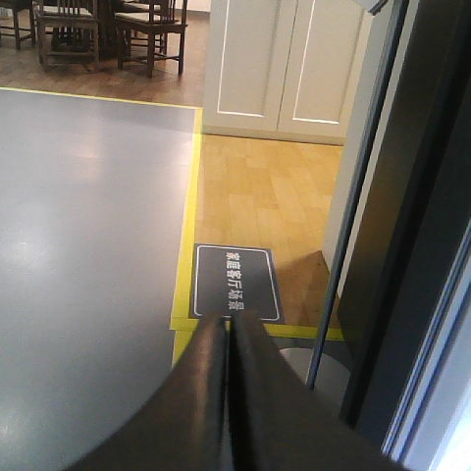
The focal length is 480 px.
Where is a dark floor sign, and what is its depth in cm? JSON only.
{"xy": [234, 277], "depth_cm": 177.0}
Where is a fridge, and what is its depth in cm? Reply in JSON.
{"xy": [444, 311], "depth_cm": 42.0}
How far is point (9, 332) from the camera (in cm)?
142.2
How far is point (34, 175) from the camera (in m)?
2.387
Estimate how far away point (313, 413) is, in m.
0.075
